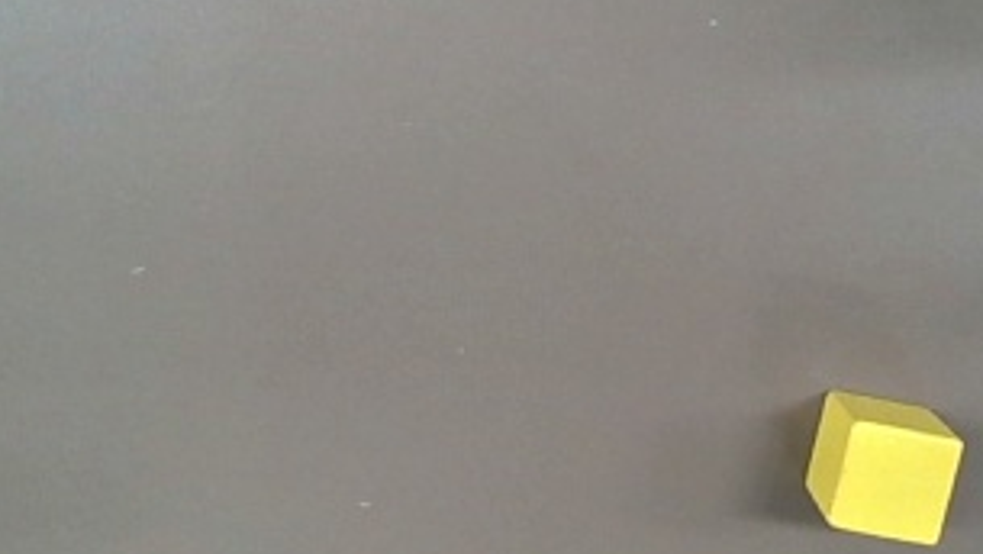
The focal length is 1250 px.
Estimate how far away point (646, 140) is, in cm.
55.7
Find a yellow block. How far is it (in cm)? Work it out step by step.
Position in the image: (881, 475)
Edge pixels: (814, 454), (953, 482)
Apparent size = √((953 - 814)² + (482 - 454)²) = 142 px
True size ≈ 6.0 cm
Distance from the camera = focal length × true size / apparent size = 1250 × 6.0 / 142 = 52.8 cm
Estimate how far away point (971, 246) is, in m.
0.562
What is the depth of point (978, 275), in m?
0.564
